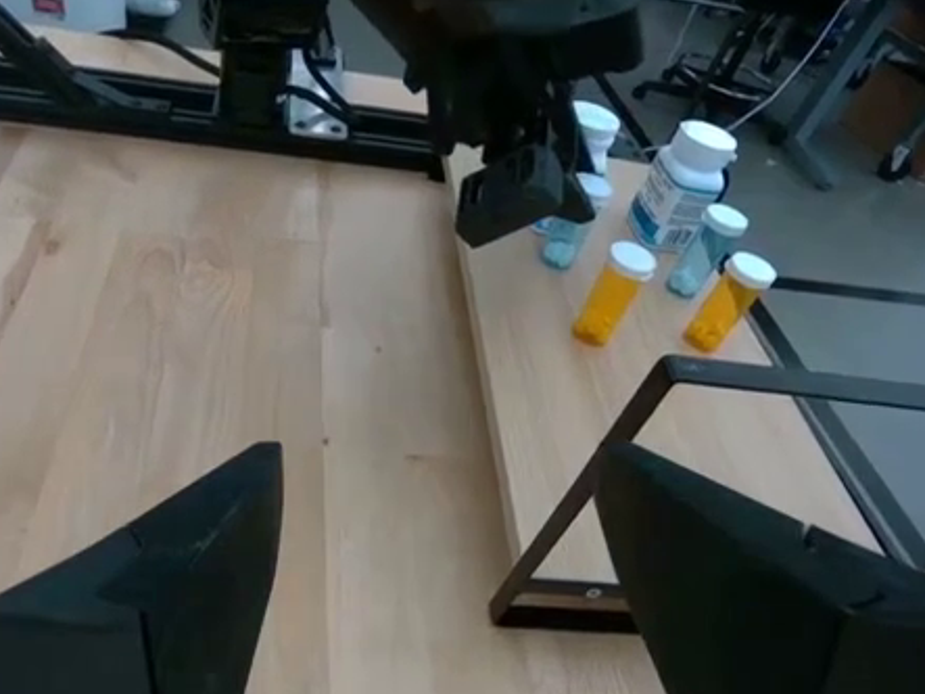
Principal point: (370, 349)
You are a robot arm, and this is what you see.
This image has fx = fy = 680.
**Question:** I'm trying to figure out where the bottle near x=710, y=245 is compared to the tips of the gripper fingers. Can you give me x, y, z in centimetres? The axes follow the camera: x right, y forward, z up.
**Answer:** (20.8, 32.6, 8.6)

